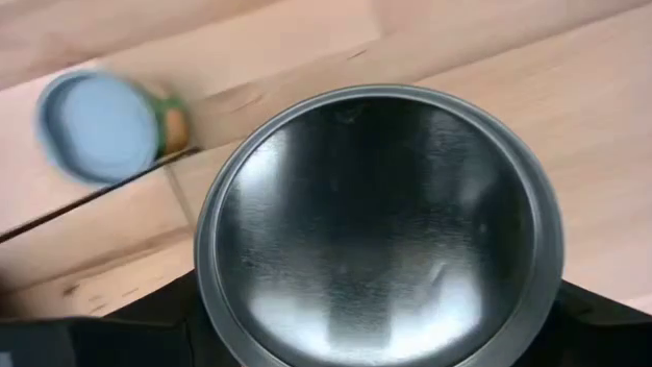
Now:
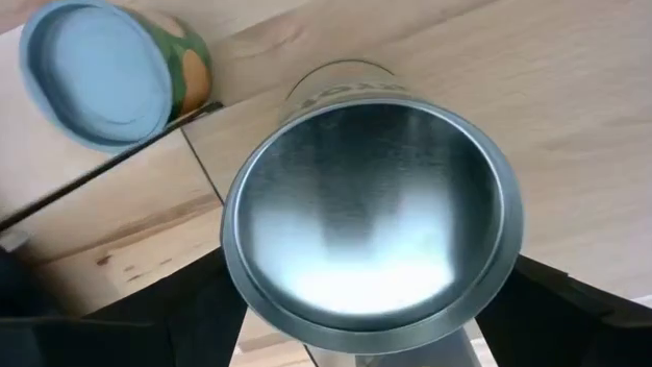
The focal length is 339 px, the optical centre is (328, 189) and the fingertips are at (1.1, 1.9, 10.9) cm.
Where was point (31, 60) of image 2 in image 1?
[44, 118]
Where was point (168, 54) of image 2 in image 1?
[155, 111]
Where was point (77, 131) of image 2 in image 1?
[75, 171]
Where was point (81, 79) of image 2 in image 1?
[83, 131]
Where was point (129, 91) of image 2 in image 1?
[122, 138]
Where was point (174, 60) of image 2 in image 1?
[160, 116]
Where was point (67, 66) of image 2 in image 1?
[72, 121]
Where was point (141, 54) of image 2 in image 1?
[133, 112]
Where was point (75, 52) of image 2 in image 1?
[80, 111]
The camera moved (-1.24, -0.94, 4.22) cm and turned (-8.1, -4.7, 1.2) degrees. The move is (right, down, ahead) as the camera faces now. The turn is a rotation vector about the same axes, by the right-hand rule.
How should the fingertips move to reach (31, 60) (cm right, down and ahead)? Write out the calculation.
In image 1: (44, 118)
Lens distortion: small
Corrected for the turn = (44, 118) rotated by (8.1, 4.7, -1.2) degrees = (77, 78)
Parallax in x = 77 - 31 = 46 px
Pixels from centre = 77 - 328 = -251 px
Depth = (focal length · move right - pixels from centre · move ahead) / parallax = (339 · (-1.24) - (-251) · 4.22) / 46 = (-420.36 - (-1059.22)) / 46 = 638.86 / 46 = 13.9 cm
Right of the camera = (x - centre x) · depth / focal length = (31 - 328) · 13.9 / 339 = -12.2 cm
Down from the camera = (y - centre y) · depth / focal length = (60 - 189) · 13.9 / 339 = -5.3 cm
From the fingertips = (right, down, depth) - fingertips = (-12.2, -5.3, 13.9) - (1.1, 1.9, 10.9) = (-13.3, -7.2, 3.0) cm
Is that point where the fingertips would close? no
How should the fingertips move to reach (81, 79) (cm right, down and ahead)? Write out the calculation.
In image 1: (83, 131)
Lens distortion: small
Corrected for the turn = (83, 131) rotated by (8.1, 4.7, -1.2) degrees = (114, 90)
Parallax in x = 114 - 81 = 33 px
Pixels from centre = 114 - 328 = -214 px
Depth = (focal length · move right - pixels from centre · move ahead) / parallax = (339 · (-1.24) - (-214) · 4.22) / 33 = (-420.36 - (-903.08)) / 33 = 482.72 / 33 = 14.6 cm
Right of the camera ≈ -10.8 cm
Down from the camera ≈ -4.8 cm
From the fingertips = (right, down, depth) - fingertips = (-10.8, -4.8, 14.6) - (1.1, 1.9, 10.9) = (-11.9, -6.7, 3.7) cm
Is that point where the fingertips would close? no
